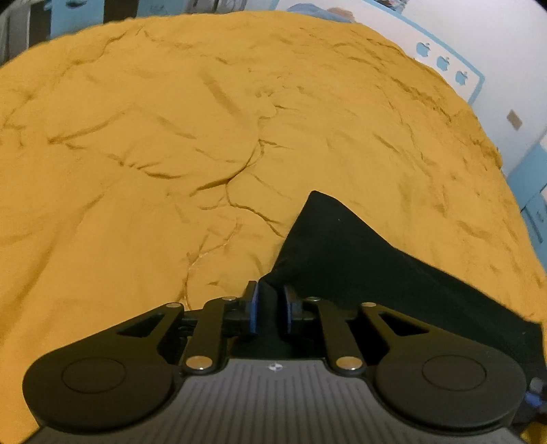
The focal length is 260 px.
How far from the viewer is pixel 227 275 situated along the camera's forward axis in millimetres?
158

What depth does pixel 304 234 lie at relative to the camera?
0.180m

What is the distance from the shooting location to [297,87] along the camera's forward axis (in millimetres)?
435

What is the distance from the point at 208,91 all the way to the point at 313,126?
6.29 inches

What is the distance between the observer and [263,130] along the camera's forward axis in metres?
0.303

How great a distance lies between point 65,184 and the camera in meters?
0.147

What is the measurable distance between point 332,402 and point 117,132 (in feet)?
0.895

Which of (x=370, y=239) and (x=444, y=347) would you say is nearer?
(x=444, y=347)

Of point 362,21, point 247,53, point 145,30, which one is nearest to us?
point 145,30

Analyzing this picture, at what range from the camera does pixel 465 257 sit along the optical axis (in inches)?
11.63

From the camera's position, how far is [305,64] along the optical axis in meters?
0.581

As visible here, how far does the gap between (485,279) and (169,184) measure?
0.433 m

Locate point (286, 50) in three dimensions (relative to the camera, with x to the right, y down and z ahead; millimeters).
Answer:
(41, -518, 619)

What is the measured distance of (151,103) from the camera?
259 mm

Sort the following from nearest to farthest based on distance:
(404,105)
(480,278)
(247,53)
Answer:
(480,278) < (247,53) < (404,105)

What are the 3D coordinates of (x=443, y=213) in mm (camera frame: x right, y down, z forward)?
(270, -21, 340)

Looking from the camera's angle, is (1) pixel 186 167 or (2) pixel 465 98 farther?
(2) pixel 465 98

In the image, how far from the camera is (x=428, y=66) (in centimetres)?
107.5

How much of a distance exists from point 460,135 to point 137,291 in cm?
122.8

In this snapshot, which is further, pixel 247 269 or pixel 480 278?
pixel 480 278

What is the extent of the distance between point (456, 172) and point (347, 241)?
1.694 ft

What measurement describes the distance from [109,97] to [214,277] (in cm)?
26.9

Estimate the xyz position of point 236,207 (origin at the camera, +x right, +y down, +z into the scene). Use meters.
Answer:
(-0.029, -0.016, 0.207)
